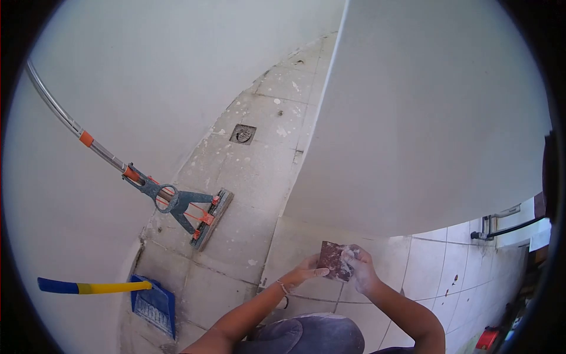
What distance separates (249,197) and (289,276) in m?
0.413

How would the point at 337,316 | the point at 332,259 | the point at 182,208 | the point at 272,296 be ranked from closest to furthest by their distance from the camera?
the point at 337,316 < the point at 272,296 < the point at 332,259 < the point at 182,208

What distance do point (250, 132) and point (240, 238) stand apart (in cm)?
49.7

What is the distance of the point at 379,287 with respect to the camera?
0.313 meters

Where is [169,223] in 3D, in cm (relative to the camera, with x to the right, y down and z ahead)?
(-50.7, 21.5, 69.8)

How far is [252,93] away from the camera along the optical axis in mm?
966

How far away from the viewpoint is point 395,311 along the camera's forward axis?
10.74 inches

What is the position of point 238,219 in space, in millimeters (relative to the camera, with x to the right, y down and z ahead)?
(-171, 172, 709)

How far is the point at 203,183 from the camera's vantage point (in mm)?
770

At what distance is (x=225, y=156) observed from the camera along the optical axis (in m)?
0.814

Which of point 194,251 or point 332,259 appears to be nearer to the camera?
point 332,259

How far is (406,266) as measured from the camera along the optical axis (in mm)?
580

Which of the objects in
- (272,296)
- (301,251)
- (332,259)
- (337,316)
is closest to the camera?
(337,316)

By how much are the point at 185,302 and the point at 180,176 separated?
23.69 inches

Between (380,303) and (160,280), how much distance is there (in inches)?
34.04

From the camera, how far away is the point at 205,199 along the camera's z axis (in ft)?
1.976

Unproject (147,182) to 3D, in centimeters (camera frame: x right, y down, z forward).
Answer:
(-33.0, 1.3, 36.3)

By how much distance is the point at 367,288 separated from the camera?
32.1 centimetres

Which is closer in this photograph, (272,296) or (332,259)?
(272,296)

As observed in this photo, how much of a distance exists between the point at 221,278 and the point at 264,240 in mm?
248

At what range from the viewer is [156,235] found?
673 mm

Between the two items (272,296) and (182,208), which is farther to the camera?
(182,208)

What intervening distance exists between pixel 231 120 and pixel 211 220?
52.0cm
